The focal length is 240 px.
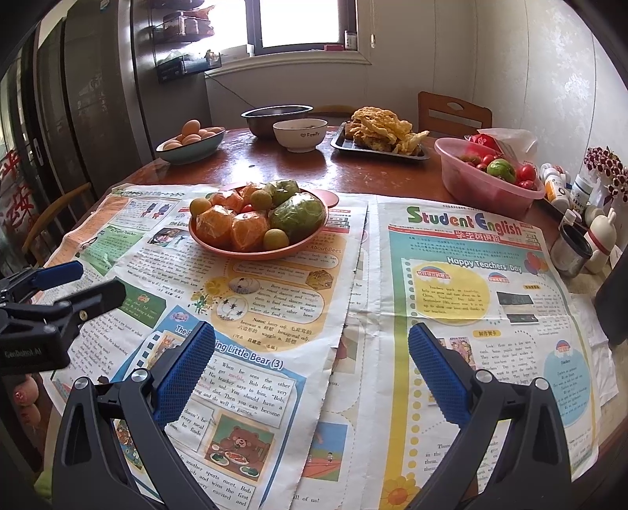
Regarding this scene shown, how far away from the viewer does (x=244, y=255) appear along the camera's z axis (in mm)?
202

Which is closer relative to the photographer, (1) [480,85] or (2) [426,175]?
(2) [426,175]

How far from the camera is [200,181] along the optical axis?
15.36 inches

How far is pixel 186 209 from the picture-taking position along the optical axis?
309mm

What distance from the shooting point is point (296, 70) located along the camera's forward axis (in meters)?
0.975

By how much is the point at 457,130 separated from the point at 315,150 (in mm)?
903

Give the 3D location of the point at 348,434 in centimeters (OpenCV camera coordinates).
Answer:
(2.3, 10.9, 12.0)

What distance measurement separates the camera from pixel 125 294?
12.2 cm

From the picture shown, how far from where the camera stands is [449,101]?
0.833m

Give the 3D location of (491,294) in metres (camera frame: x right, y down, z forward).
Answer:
(0.179, 0.035, 0.189)

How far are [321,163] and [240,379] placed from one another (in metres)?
0.380

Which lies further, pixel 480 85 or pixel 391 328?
pixel 480 85

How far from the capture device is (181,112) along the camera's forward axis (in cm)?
86.1

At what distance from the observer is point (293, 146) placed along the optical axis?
0.449 meters

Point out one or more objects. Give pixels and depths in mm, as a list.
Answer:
- pink tub [487,184]: 246 mm

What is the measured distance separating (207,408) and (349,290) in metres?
0.147

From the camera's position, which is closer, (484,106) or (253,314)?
(253,314)

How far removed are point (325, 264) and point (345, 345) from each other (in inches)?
3.32
